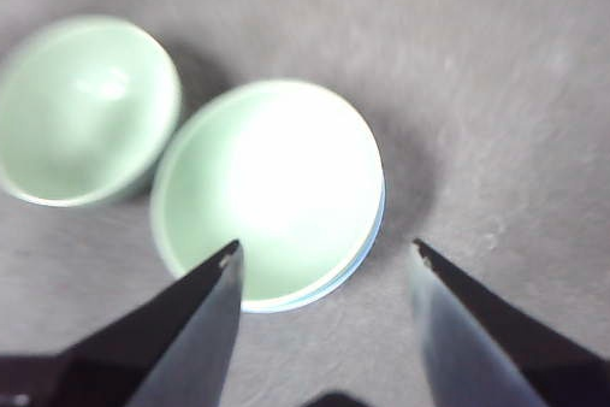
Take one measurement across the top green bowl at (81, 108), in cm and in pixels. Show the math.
Physical size ≈ 13.4 cm
Edges: (28, 200), (128, 23)
Apparent size = √((128 - 28)² + (200 - 23)²) = 203 px
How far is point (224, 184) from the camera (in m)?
0.365
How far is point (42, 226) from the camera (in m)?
0.397
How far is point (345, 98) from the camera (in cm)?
39.8
